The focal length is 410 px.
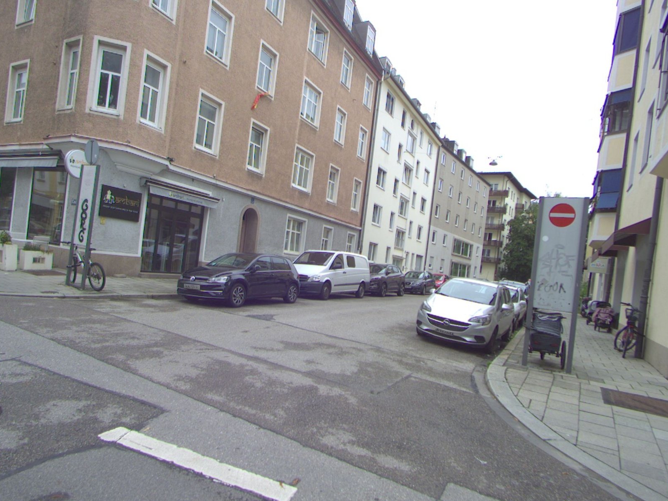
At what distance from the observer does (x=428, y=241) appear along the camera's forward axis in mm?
43978

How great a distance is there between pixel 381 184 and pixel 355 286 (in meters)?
15.8

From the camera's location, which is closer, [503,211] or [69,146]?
[69,146]

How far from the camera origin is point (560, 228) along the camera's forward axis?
738 cm

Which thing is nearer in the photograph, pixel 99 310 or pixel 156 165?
pixel 99 310

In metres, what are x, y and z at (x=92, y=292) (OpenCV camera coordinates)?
(-5.76, 0.97, 9.50)

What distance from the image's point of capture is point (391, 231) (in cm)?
3416

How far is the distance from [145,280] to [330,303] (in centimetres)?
610

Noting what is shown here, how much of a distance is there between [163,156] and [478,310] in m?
10.6

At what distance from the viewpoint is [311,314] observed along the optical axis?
1051cm

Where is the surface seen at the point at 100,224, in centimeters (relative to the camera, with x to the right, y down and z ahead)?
(-703, -76, 1207)

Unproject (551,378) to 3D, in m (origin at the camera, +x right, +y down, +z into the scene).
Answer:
(3.50, 1.99, 6.79)

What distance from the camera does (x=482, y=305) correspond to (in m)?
9.24

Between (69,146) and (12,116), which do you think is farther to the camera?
(12,116)

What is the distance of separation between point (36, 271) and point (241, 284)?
6.14 meters

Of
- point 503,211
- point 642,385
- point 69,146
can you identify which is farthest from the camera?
point 503,211

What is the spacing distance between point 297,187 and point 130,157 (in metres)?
10.2

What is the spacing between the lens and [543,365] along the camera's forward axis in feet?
24.8

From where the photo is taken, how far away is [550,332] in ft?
24.1

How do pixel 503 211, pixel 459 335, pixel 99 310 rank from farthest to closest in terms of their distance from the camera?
pixel 503 211 → pixel 459 335 → pixel 99 310

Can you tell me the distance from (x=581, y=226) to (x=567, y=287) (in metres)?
1.01

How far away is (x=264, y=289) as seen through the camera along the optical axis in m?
11.4

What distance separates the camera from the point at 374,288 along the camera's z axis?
19.9 metres
